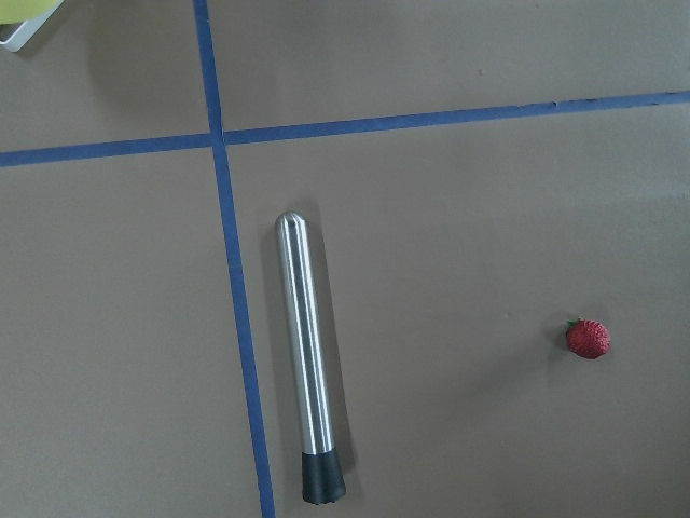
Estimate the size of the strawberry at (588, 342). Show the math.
Physical span ≈ 3.0 cm
Edges: (588, 319), (588, 358)
Span in the image = 358 − 319 = 39 px
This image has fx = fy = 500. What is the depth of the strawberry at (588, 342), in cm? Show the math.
Distance from the camera = focal length × physical span / span in the image = 500 × 3.0 / 39 = 38.5 cm
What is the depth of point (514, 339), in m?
0.401
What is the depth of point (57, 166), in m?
0.347
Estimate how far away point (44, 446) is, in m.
0.349
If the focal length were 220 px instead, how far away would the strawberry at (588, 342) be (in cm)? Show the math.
Distance from the camera = focal length × physical span / span in the image = 220 × 3.0 / 39 = 16.9 cm
